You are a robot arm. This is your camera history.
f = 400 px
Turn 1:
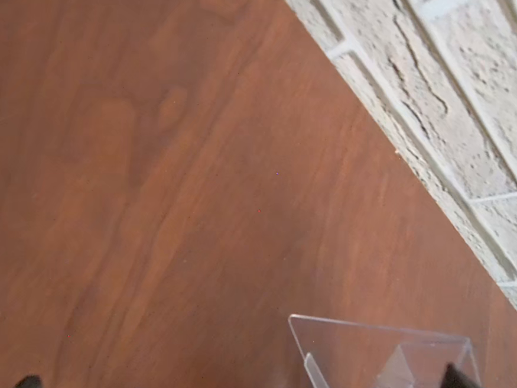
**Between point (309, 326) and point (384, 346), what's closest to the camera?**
Looks like point (309, 326).

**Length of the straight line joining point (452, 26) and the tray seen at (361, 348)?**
roughly 20.2 centimetres

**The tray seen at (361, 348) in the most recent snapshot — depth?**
Approximately 27.4 centimetres.

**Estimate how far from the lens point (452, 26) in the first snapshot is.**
Approximately 24.7 centimetres.

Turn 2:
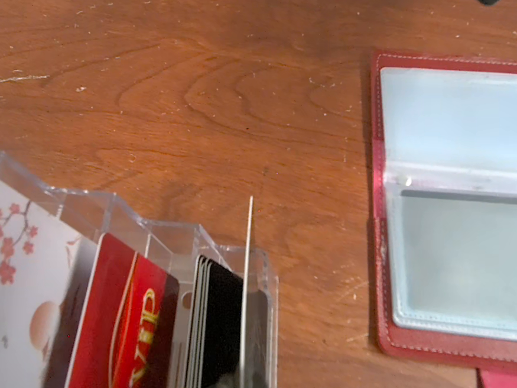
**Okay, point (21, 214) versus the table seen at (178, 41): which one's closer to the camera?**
I'd say point (21, 214).

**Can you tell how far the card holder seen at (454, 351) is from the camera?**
Somewhere near 17.3 centimetres.

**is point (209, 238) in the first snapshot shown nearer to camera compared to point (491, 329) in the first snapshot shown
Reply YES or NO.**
YES

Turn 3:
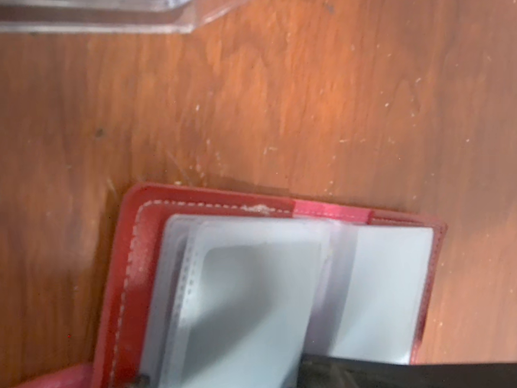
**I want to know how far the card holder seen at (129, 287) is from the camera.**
Approximately 9.5 centimetres.

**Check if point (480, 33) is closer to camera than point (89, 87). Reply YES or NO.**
NO

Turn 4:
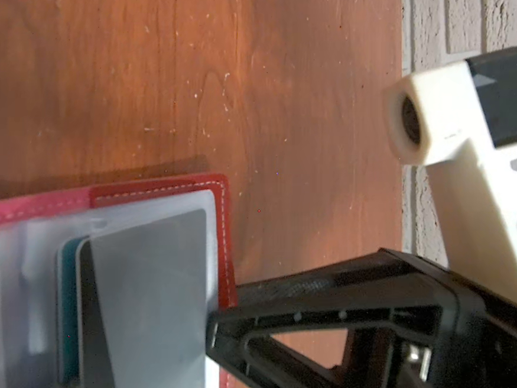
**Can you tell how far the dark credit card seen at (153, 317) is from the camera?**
The camera is 12.1 centimetres from the dark credit card seen at (153, 317).

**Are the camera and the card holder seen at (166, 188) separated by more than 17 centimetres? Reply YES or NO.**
NO

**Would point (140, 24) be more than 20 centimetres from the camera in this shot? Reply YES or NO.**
NO

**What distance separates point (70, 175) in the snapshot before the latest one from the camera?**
The depth is 8.4 centimetres.

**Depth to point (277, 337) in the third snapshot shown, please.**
Roughly 12.6 centimetres.

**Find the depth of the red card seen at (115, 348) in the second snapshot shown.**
Around 12.1 centimetres.

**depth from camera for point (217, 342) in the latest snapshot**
Depth: 14.4 centimetres.

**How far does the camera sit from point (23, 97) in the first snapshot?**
15.4 centimetres, roughly.

